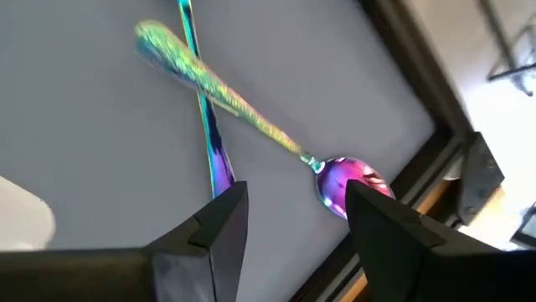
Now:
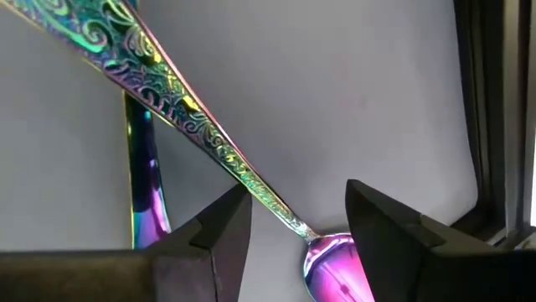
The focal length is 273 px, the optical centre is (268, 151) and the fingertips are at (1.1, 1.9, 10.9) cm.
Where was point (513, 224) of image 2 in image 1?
[463, 134]
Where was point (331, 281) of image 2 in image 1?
[332, 181]
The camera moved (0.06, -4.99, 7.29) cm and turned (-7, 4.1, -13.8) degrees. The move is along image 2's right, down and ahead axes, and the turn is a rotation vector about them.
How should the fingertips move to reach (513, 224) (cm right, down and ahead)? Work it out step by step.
Match in image 1: (463, 134)
Lens distortion: small
Without the rotation = (463, 134) rotated by (7, -4.1, 13.8) degrees = (438, 145)
Parallax in y = 145 - 224 = -79 px
Pixels from centre = 145 - 151 = -6 px
Depth = (focal length * move down - pixels from centre * move ahead) / parallax = (273 * (-4.99) - (-6) * 7.29) / (-79) = (-1362.27 - (-43.74)) / (-79) = -1318.53 / (-79) = 16.7 cm
Right of the camera ≈ 15.2 cm
Down from the camera ≈ 4.5 cm
From the fingertips = (right, down, depth) - fingertips = (15.2, 4.5, 16.7) - (1.1, 1.9, 10.9) = (14.1, 2.6, 5.8) cm
Between the fingers? no
